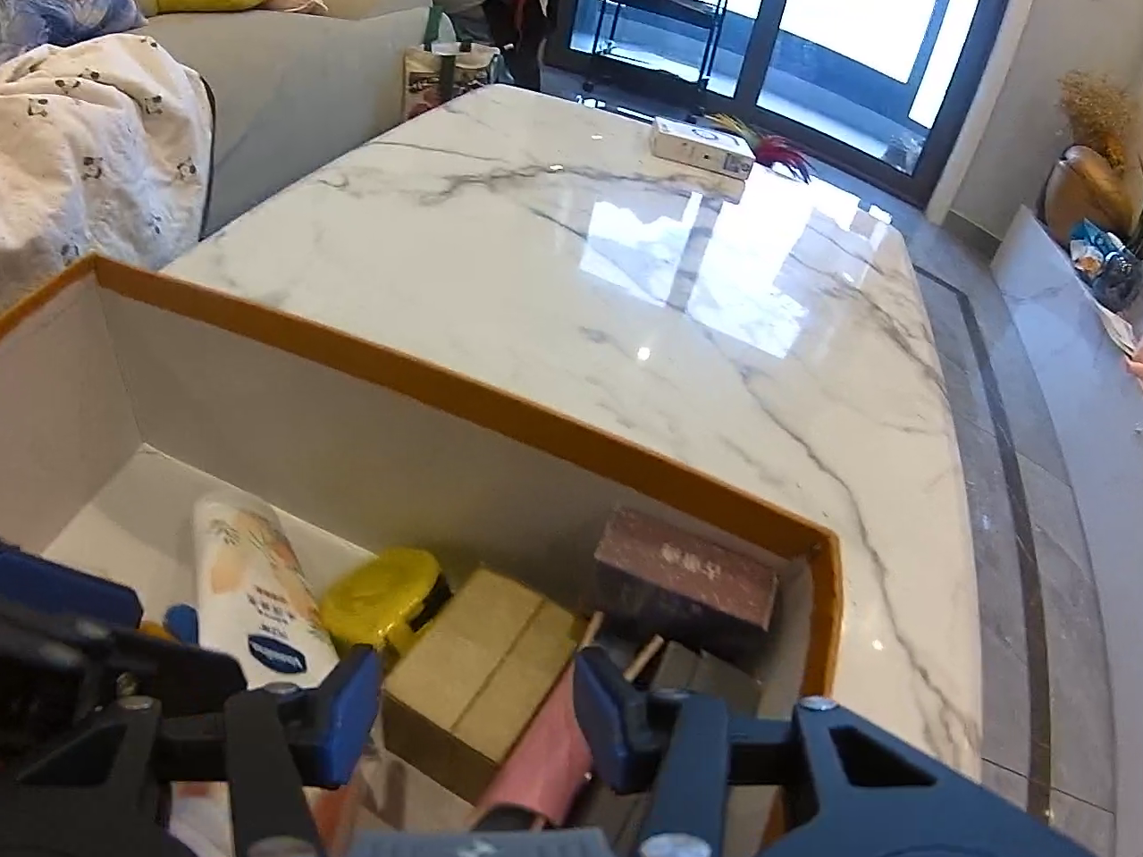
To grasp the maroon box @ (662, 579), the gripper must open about 3.2 centimeters.
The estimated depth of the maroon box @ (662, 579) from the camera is 19.4 centimeters.
